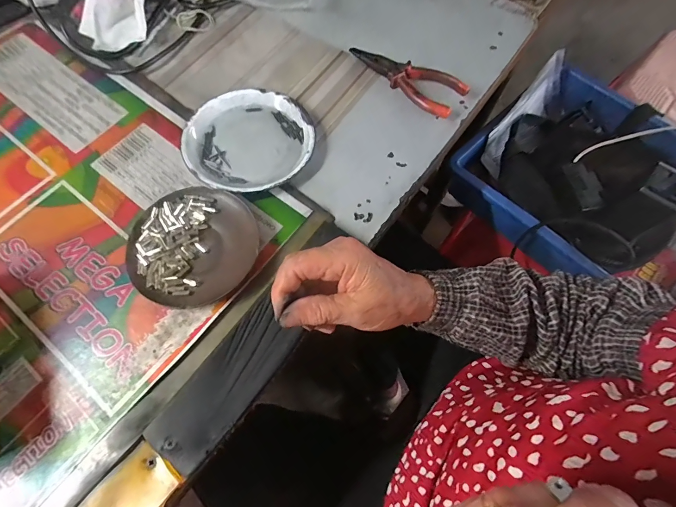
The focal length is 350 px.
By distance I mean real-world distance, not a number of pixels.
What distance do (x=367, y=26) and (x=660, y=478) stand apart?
1.813ft

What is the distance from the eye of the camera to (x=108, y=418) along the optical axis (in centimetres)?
27.2

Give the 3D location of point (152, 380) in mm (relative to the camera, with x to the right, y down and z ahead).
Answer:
(-150, 102, 281)

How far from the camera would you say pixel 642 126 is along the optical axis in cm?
52.3

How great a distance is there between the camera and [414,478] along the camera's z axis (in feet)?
1.099

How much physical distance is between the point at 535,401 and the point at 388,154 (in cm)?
26.6

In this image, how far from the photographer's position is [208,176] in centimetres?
34.7

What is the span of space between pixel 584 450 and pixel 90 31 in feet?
2.091

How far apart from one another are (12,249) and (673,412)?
20.39 inches

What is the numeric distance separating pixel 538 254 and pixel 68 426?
0.537m

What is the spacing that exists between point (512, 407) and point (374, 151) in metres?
0.278

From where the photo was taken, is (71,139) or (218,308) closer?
(218,308)

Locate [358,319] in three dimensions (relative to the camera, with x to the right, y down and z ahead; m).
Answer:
(0.014, 0.047, 0.250)

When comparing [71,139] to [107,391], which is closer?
[107,391]

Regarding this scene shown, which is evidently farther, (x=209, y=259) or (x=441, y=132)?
(x=441, y=132)

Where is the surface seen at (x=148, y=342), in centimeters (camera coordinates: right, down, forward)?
(-16.0, 7.5, 29.5)

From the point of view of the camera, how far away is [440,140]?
388mm

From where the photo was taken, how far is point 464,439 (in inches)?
12.36

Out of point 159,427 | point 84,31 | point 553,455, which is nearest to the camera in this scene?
point 553,455

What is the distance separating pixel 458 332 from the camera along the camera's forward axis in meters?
0.295

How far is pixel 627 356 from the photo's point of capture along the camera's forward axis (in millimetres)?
275

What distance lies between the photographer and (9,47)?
421 mm

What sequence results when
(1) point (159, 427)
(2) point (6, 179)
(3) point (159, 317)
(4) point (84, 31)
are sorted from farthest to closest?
(4) point (84, 31) > (2) point (6, 179) > (3) point (159, 317) > (1) point (159, 427)
